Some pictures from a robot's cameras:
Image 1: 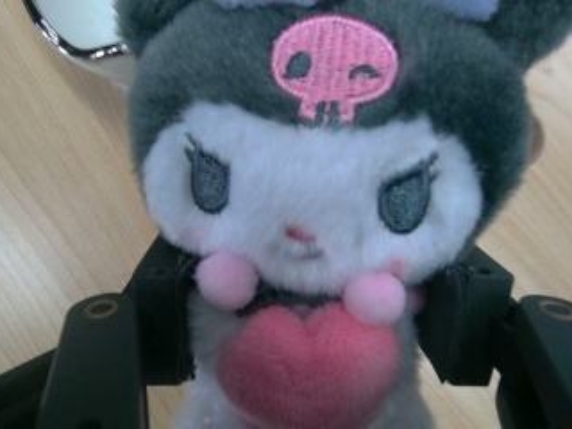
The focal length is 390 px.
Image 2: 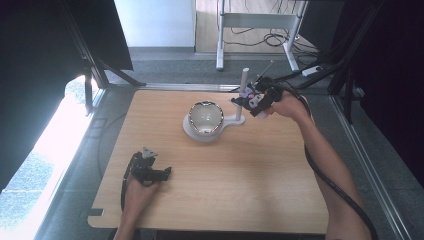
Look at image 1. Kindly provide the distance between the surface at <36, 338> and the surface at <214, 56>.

10.5 inches.

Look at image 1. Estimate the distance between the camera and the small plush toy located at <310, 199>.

2.6 inches.

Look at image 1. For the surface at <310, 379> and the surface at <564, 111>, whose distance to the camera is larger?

The surface at <564, 111>.

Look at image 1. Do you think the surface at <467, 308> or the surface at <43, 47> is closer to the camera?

The surface at <467, 308>.

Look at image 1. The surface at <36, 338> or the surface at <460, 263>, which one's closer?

The surface at <460, 263>.

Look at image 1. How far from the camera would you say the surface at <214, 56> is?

2.5 inches.

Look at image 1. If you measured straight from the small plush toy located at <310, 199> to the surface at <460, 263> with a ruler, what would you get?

1.4 inches.

